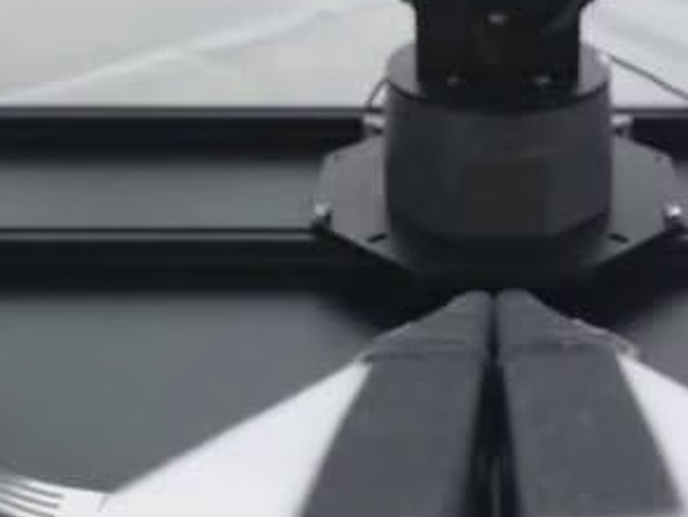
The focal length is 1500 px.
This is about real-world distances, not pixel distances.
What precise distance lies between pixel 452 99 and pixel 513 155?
3.9cm

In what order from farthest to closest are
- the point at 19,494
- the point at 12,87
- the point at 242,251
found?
the point at 12,87, the point at 242,251, the point at 19,494

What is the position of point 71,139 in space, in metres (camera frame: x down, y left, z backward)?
(-0.074, 0.167, -0.946)

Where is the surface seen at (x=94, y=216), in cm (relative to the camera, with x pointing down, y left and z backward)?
(-2.4, 13.8, -85.6)

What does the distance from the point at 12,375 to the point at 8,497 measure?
0.104 m

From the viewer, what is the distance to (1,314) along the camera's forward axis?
2.521 ft

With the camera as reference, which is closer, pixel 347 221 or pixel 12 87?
pixel 347 221

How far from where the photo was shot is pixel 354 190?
80.1 cm

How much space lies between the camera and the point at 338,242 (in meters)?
0.769

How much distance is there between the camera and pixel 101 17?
977mm

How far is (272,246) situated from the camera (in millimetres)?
787

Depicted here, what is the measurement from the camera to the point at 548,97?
0.708 m

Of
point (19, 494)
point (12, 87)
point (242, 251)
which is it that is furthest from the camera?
point (12, 87)

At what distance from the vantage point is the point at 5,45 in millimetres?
981

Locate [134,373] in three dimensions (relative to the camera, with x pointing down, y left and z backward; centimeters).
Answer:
(5.4, 9.7, -71.2)

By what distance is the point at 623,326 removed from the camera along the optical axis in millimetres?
721

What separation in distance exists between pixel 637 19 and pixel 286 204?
286mm

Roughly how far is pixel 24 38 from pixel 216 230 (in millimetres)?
261

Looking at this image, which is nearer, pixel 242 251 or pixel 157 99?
pixel 242 251

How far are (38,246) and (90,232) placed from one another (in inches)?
1.08

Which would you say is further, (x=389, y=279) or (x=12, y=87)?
(x=12, y=87)

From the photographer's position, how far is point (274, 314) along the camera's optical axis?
2.469ft

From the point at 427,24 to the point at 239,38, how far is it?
1.056ft
